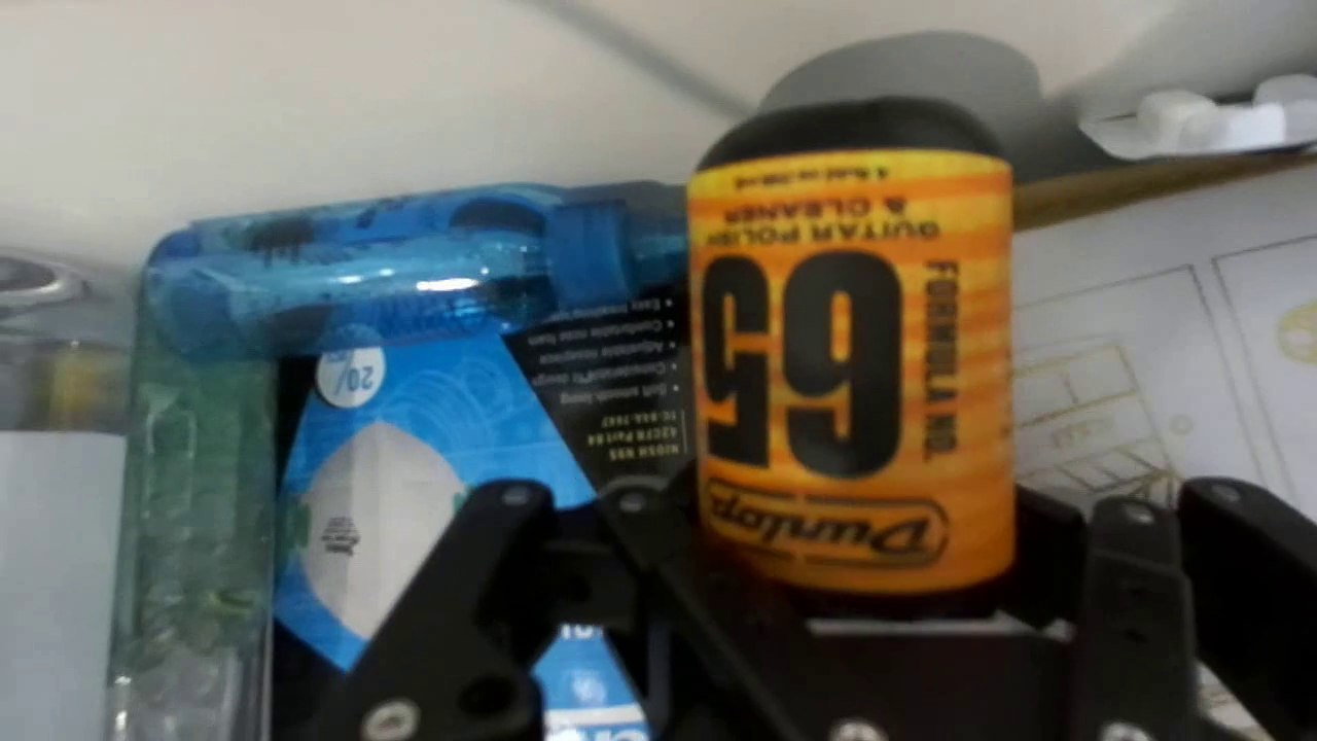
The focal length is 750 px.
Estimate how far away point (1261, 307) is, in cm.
13.5
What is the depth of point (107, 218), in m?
0.166
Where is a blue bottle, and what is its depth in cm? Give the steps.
Position in the image: (455, 263)
Edge pixels: (407, 197), (423, 340)
Span in pixels = √((423 − 407)² + (340 − 197)²) = 144 px
Physical span ≈ 3.1 cm
Depth = focal length × physical span / span in pixels = 750 × 3.1 / 144 = 16.1 cm
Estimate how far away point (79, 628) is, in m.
0.178
